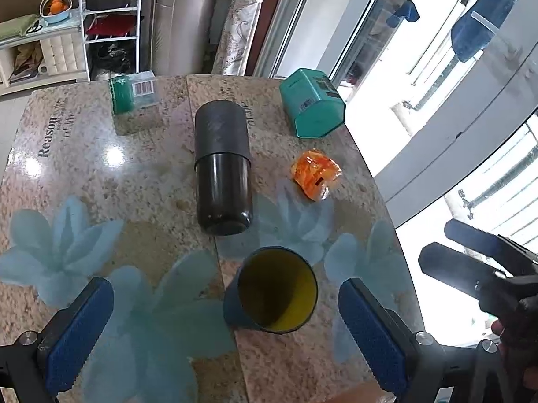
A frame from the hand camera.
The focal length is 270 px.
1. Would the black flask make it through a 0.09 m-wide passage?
Yes
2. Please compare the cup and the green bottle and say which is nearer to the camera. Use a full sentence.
From the camera's viewpoint, the closer of the cup and the green bottle is the cup.
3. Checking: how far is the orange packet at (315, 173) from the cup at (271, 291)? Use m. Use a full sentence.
The 3D distance between the orange packet and the cup comes to 0.176 m.
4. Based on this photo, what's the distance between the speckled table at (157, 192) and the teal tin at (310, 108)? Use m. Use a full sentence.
Measured in 3D, the distance from the speckled table to the teal tin is 0.273 m.
